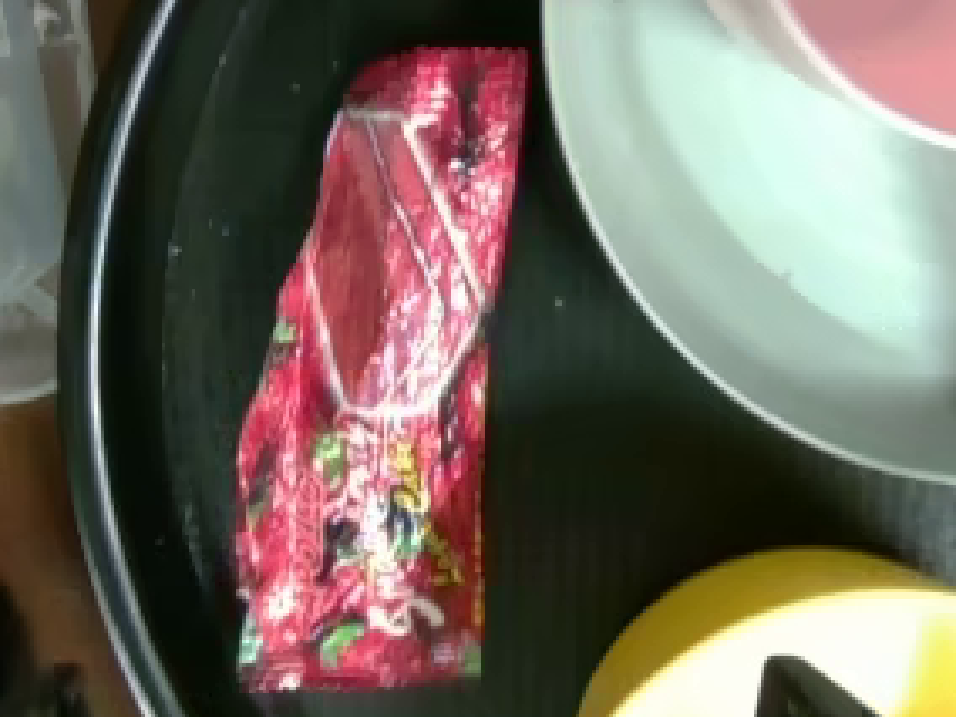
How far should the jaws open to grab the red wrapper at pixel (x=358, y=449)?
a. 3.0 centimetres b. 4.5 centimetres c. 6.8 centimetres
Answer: b
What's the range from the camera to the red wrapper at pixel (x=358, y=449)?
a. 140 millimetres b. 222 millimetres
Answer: b
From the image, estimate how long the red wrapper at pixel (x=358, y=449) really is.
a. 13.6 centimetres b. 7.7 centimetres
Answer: a
